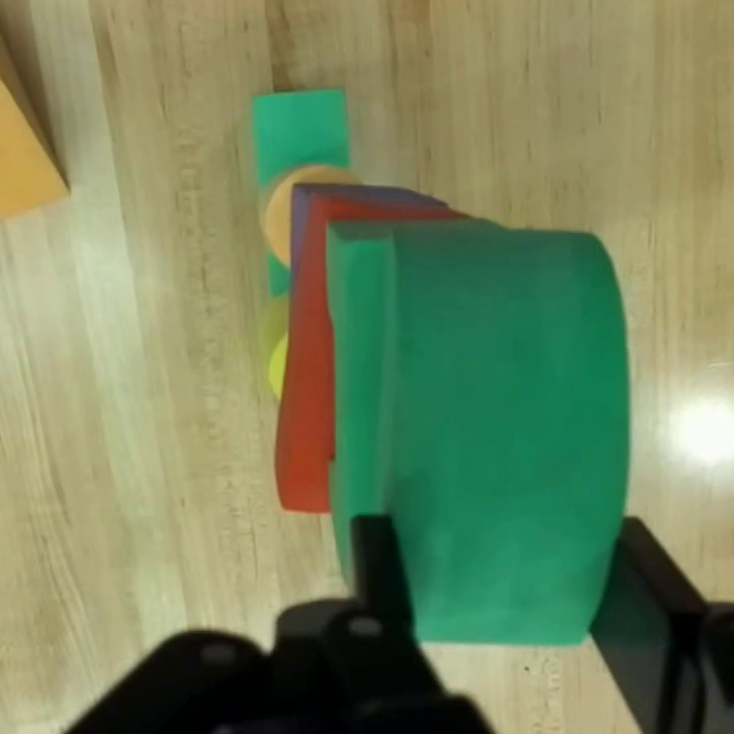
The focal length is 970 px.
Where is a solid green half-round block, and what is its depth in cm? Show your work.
Pixel: (471, 302)
Opposite edges: (476, 221), (483, 641)
Apparent size = √((483 - 476)² + (641 - 221)²) = 420 px
True size ≈ 7.7 cm
Depth = focal length · true size / apparent size = 970 · 7.7 / 420 = 17.8 cm
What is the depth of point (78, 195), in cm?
47.7
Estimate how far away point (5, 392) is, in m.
0.50
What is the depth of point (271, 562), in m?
0.55
